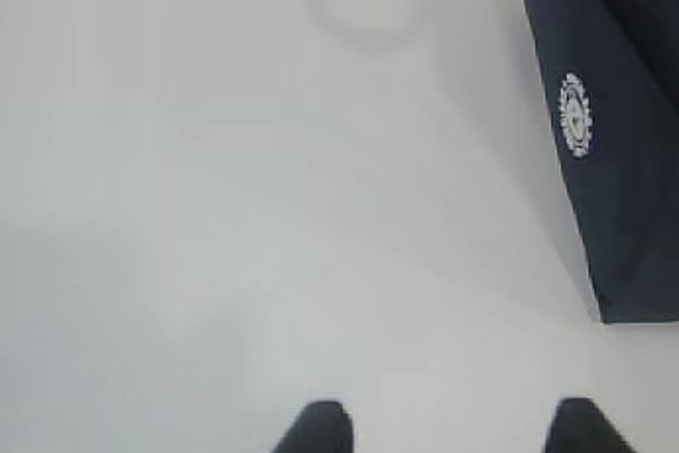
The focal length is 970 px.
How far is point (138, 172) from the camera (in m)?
0.477
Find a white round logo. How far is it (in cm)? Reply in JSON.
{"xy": [575, 107], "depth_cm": 38.8}
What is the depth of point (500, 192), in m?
0.456
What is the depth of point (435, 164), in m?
0.468
